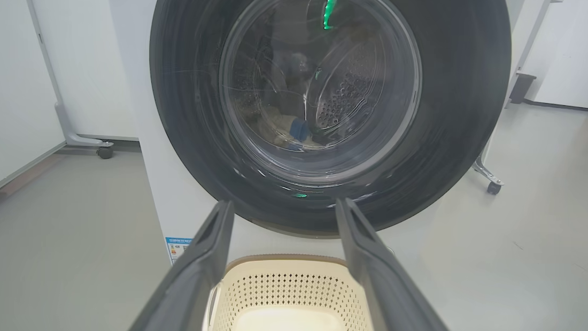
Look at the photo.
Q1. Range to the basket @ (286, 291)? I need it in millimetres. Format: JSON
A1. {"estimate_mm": 535}

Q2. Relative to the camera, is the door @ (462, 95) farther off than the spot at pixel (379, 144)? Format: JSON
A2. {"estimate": false}

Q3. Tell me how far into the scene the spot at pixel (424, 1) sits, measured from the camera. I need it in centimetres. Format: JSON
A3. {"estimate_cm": 35.2}

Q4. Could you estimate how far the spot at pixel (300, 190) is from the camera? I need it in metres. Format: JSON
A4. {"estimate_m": 0.463}

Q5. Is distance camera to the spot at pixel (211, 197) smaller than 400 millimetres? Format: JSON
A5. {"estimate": false}

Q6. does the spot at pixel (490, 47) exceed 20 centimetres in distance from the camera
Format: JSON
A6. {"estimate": true}

